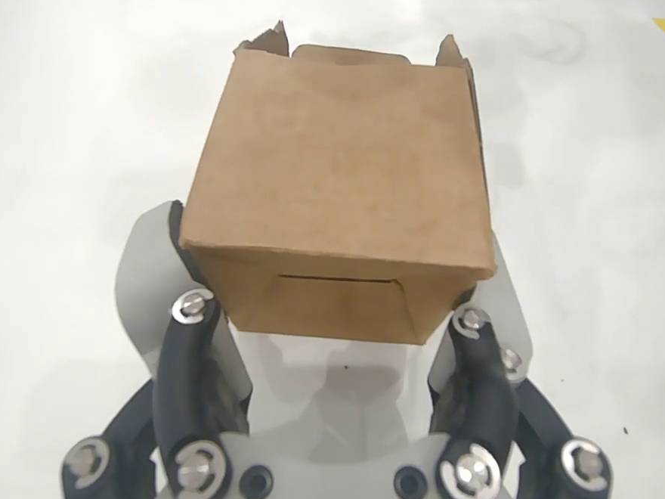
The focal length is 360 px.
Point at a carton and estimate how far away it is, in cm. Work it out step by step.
Location: (335, 213)
Edges: (196, 171), (486, 194)
Apparent size = sqrt((486 - 196)**2 + (194 - 171)**2) = 291 px
Actual size ~ 7.9 cm
Depth = focal length * actual size / apparent size = 360 * 7.9 / 291 = 9.8 cm
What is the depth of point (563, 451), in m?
0.07
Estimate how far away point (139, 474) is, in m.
0.08
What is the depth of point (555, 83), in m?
0.25
